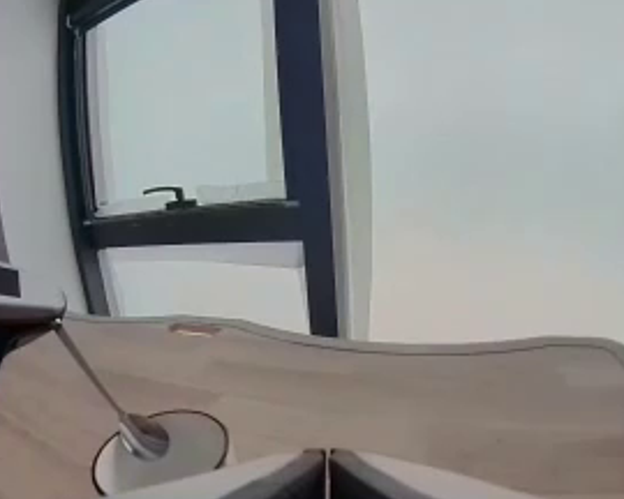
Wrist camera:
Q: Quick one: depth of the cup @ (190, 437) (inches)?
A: 7.3 inches.
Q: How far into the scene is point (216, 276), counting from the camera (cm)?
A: 105.1 centimetres.
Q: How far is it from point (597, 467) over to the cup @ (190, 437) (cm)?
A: 32.4 centimetres.
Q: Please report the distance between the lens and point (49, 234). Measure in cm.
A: 105.7 centimetres.
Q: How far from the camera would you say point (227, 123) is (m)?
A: 0.962 metres.
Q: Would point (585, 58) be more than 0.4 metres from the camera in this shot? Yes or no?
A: Yes.
